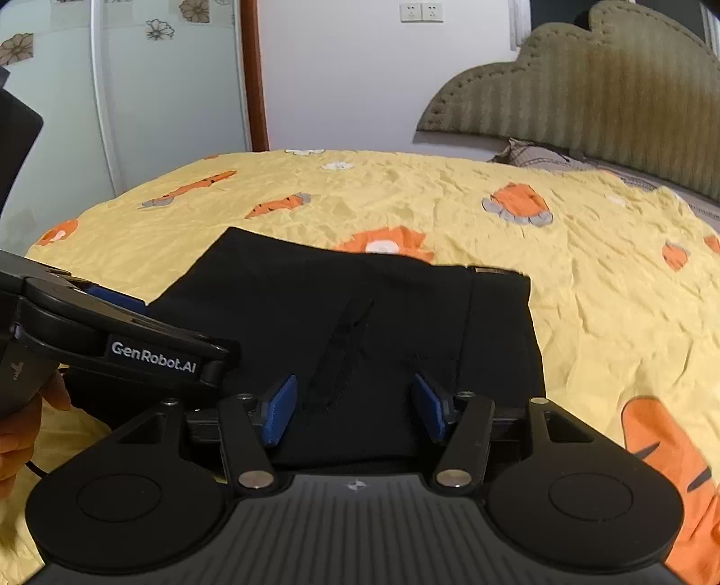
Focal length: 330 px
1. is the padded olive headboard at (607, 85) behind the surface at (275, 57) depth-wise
No
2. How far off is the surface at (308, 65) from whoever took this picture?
That's 1.185m.
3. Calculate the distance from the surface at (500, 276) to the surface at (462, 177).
I get 0.384m.
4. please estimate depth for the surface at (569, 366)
It's roughly 0.185m from the lens.
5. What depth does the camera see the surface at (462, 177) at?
Looks like 0.531m.
